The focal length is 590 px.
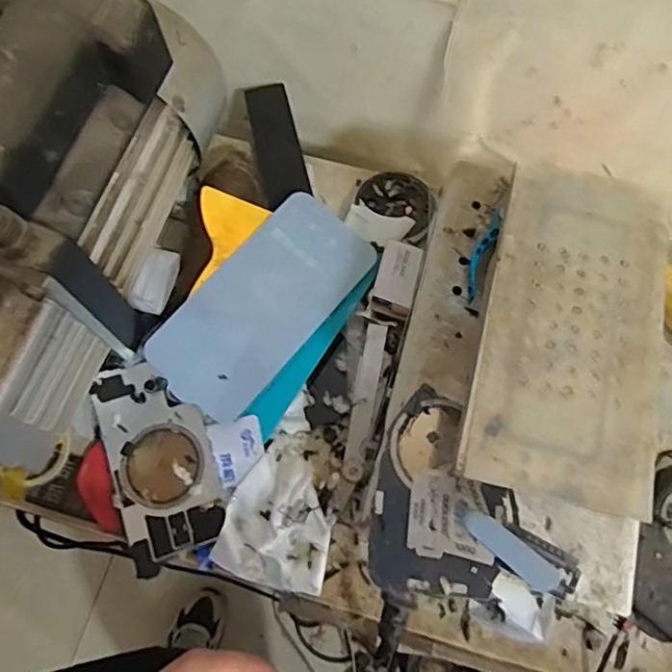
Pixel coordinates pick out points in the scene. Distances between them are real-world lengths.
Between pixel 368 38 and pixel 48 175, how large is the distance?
0.255 m

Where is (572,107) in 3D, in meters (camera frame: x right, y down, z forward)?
(0.173, -0.167, 0.431)

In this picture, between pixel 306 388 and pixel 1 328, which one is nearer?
pixel 1 328

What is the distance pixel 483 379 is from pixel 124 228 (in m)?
0.218

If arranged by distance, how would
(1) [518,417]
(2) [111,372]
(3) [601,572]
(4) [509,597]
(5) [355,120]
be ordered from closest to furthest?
(1) [518,417]
(3) [601,572]
(4) [509,597]
(2) [111,372]
(5) [355,120]

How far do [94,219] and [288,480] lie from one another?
0.192 metres

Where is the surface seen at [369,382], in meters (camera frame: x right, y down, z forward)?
(0.022, 0.031, 0.390)

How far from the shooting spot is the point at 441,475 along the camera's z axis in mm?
307

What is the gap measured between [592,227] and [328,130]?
29.8 cm

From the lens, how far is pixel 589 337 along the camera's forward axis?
276mm

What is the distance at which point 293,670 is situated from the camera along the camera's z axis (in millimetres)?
1285

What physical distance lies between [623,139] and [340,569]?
0.367 metres

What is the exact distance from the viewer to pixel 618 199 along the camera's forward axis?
11.90 inches

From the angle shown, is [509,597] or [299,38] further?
[299,38]

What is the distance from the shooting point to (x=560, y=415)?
0.866 feet

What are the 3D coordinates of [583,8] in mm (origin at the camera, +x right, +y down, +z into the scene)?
(153, -202, 363)

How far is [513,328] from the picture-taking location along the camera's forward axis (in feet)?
0.916

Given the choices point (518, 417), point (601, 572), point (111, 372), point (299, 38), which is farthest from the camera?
point (299, 38)

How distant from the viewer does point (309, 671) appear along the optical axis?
1.287 m

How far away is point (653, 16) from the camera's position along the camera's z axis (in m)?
0.356

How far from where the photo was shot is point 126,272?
1.129 ft

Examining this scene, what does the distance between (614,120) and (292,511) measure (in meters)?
0.355
